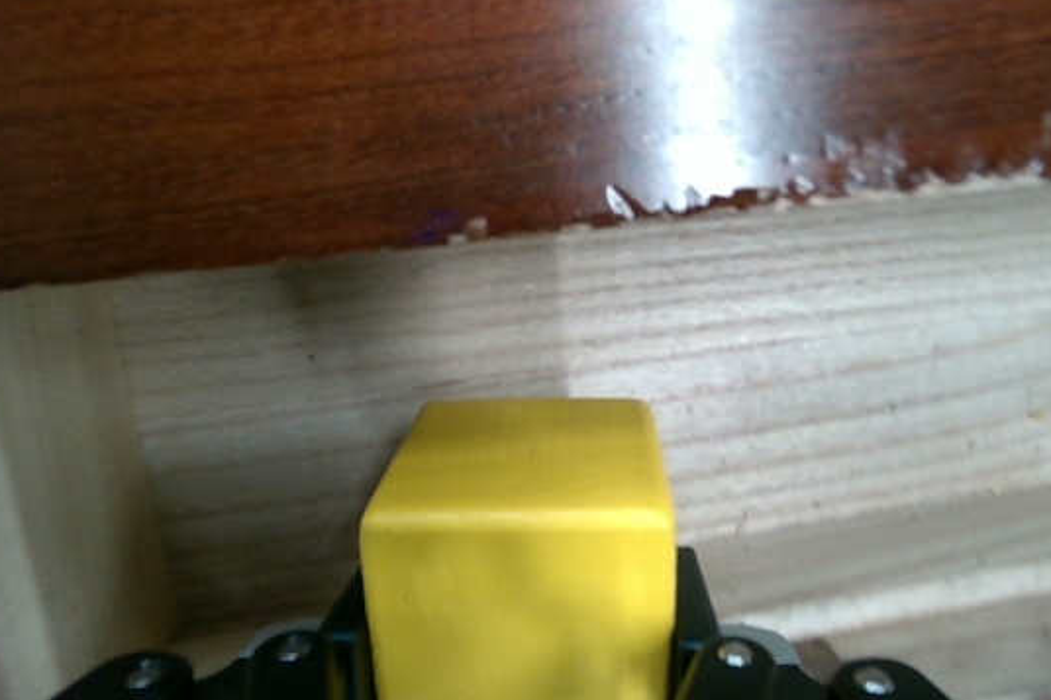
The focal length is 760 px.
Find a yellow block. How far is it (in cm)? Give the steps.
Position in the image: (520, 522)
Edge pixels: (365, 584), (675, 584)
Apparent size = 675 - 365 = 310 px
True size ≈ 5.1 cm
Depth = focal length × true size / apparent size = 760 × 5.1 / 310 = 12.5 cm
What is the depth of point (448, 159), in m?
0.110
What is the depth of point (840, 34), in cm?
11.5
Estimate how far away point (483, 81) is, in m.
0.110
